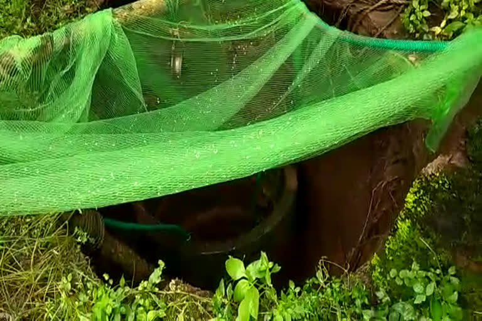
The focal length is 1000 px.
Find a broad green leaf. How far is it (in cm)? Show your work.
Location: (253, 301)
Opposite edges: (251, 286), (255, 318)
Size in pixels = √((255 − 251)² + (318 − 286)²) = 32 px
Real size ≈ 11.0 cm
Distance from the camera = focal length × real size ÷ size in pixels = 1000 × 11.0 ÷ 32 = 343.8 cm
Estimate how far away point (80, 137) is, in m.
3.355
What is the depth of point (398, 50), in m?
3.538
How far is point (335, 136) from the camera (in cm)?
311.0
